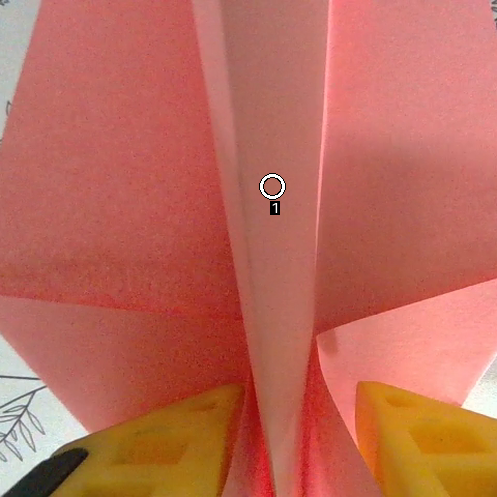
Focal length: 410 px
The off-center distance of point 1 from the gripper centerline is 0.6 cm left.
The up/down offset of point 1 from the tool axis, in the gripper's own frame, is 5.1 cm up.
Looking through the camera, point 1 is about 7.3 cm away.
